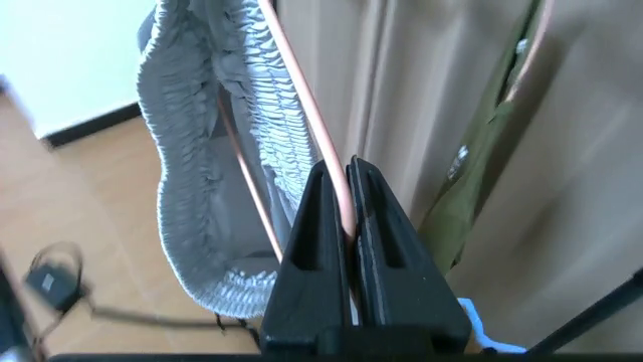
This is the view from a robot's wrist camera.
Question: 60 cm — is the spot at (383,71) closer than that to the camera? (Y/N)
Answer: N

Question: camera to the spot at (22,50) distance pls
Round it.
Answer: 142 cm

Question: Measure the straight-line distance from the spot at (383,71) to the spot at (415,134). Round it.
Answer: 18 cm

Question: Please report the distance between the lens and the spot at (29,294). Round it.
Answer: 111 cm

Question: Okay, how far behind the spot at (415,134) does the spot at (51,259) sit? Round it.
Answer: 38 cm

